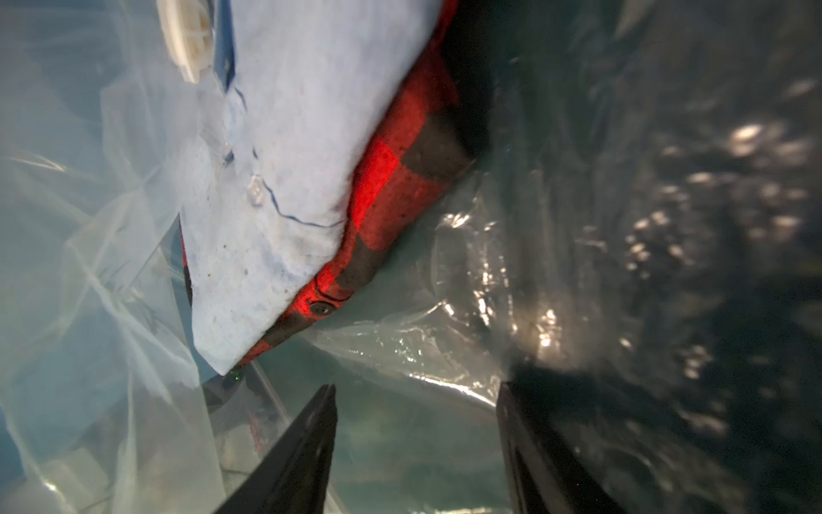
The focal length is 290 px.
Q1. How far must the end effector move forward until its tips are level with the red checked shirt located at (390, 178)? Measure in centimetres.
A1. 1.6 centimetres.

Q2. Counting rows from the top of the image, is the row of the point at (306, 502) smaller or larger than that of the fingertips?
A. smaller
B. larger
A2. B

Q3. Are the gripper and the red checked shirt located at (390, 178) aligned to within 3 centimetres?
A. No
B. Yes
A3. A

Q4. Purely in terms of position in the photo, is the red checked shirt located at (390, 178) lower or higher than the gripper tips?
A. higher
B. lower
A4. A

